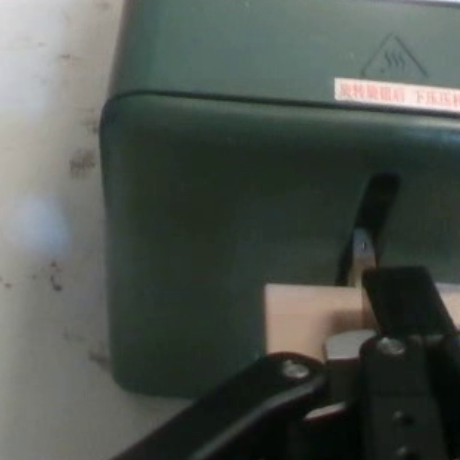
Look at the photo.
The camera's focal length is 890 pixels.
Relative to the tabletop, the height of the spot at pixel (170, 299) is 0.078 m.
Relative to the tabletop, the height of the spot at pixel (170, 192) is 0.131 m.
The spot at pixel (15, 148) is 0.000 m above the tabletop.
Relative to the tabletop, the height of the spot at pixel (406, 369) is 0.179 m.
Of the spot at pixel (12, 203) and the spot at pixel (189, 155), the spot at pixel (189, 155) is higher.
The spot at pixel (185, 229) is 0.116 m above the tabletop.
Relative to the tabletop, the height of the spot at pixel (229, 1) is 0.158 m.
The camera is 0.298 m above the tabletop.
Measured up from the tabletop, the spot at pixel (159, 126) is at 0.152 m.
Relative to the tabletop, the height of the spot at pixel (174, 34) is 0.157 m.
